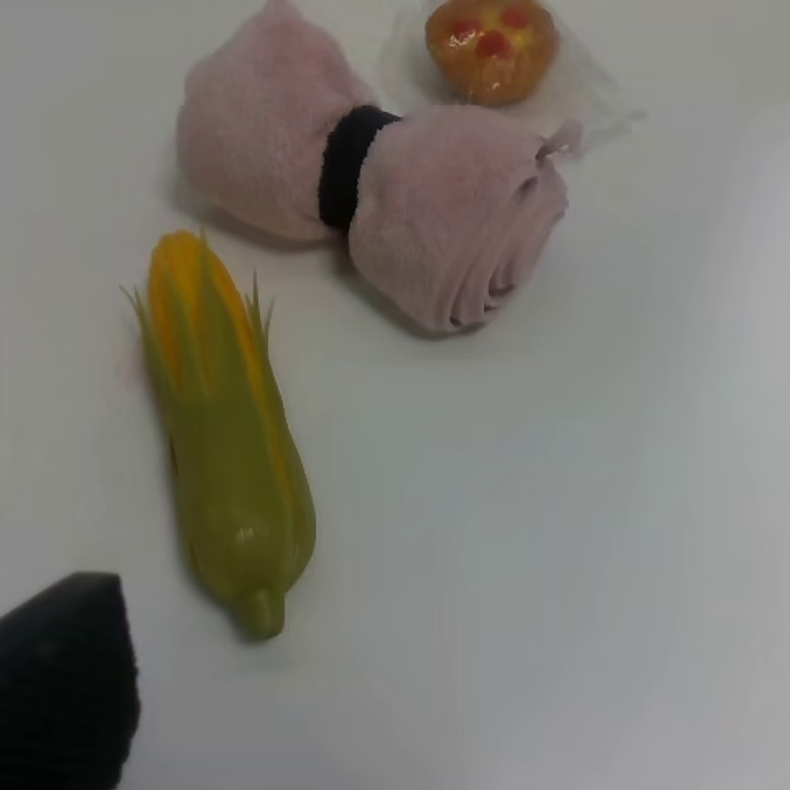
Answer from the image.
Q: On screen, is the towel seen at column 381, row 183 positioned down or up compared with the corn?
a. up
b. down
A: a
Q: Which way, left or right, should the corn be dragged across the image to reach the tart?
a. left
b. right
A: b
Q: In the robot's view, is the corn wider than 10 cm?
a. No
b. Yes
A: a
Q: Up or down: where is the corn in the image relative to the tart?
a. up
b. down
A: b
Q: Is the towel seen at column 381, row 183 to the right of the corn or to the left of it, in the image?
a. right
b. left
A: a
